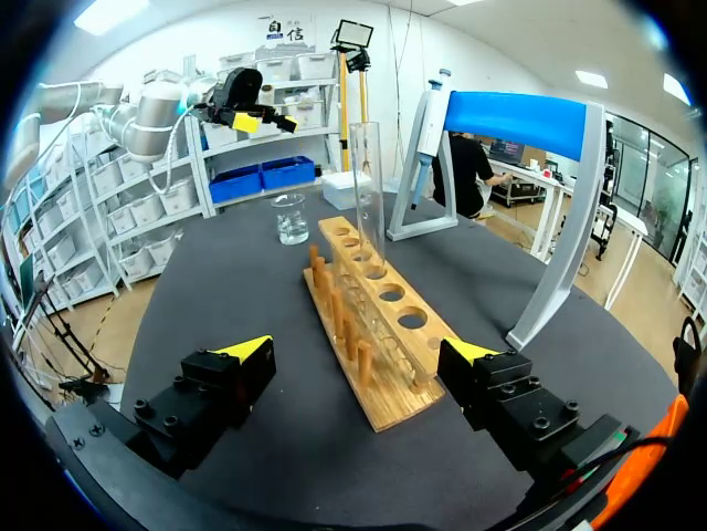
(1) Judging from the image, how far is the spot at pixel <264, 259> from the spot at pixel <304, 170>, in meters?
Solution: roughly 1.478 m
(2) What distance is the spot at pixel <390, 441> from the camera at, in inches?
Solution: roughly 5.7 in
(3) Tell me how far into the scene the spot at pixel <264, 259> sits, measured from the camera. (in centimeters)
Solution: roughly 39.3 cm
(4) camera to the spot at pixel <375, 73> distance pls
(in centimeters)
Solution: roughly 192.6 cm
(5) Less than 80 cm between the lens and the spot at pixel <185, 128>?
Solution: nope
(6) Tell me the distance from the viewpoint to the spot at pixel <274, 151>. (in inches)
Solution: roughly 79.6 in
